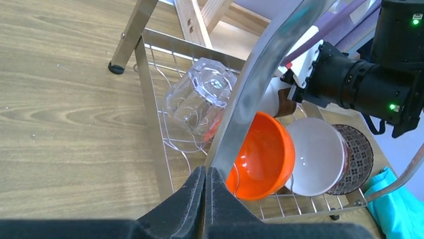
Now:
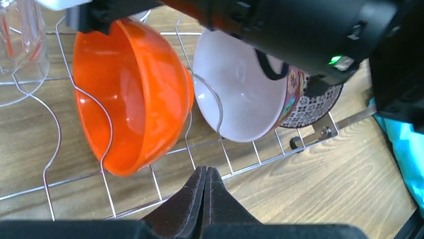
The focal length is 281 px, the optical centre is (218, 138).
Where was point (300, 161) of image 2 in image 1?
hidden
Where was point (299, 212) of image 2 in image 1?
out of view
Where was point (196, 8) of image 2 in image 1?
moved
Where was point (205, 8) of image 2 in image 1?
moved
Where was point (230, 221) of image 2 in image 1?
on the gripper
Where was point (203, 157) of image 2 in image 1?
hidden
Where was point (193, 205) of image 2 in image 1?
on the gripper
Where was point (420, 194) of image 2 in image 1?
out of view
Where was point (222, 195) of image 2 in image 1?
on the gripper
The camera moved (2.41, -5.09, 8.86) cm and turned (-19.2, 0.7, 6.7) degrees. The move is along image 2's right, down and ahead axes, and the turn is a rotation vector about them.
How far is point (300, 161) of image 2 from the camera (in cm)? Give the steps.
In image 1: hidden, so can't triangulate
Estimated depth ≈ 39.7 cm
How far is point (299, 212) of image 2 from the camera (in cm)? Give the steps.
In image 1: out of view, so can't triangulate
Estimated depth ≈ 36.5 cm
